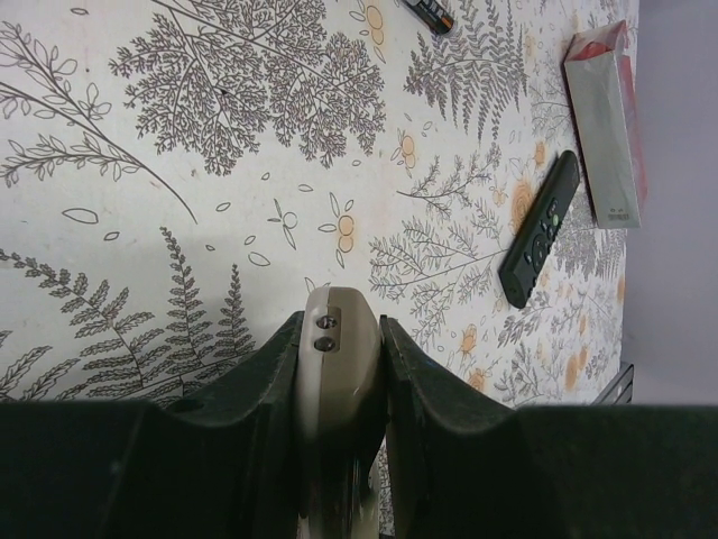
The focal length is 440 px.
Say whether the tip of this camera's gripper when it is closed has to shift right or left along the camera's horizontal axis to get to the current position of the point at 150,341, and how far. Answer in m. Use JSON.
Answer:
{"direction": "left", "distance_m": 0.060}

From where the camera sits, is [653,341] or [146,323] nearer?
[146,323]

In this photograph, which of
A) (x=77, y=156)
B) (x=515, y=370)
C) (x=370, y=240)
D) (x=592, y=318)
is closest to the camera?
(x=77, y=156)

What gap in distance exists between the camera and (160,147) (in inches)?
5.21

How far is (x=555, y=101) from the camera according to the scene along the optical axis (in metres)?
0.371

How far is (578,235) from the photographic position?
0.441 meters

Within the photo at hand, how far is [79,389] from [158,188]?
0.062 meters

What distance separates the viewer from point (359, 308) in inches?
4.59

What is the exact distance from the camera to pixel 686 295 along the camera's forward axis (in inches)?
24.07

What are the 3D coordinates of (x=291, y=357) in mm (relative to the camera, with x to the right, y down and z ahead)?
(-14, 20, 105)

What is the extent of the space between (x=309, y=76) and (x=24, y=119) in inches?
3.92

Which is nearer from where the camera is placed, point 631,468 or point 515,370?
point 631,468

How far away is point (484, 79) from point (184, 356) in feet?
0.800

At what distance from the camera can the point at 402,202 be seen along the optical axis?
0.732 ft

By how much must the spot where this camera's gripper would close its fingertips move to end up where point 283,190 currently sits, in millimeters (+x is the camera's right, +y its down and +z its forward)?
(-24, -50, 18)

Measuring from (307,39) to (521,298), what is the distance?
230 mm

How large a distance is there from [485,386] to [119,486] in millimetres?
303

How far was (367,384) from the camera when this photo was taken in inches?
3.84

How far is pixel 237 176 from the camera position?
0.152 meters

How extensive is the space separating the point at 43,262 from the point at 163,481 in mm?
97

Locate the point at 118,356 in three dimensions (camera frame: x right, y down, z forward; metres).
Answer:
(-0.068, 0.024, 0.128)

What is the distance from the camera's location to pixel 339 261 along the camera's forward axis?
192 millimetres

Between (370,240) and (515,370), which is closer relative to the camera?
(370,240)

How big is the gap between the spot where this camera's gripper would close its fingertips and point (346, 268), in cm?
5.1

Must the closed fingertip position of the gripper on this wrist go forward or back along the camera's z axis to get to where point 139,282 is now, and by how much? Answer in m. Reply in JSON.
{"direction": "back", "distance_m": 0.019}

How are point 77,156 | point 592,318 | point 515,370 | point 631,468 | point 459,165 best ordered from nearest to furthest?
point 631,468
point 77,156
point 459,165
point 515,370
point 592,318

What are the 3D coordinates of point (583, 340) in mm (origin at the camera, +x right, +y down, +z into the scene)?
(260, 75, 486)
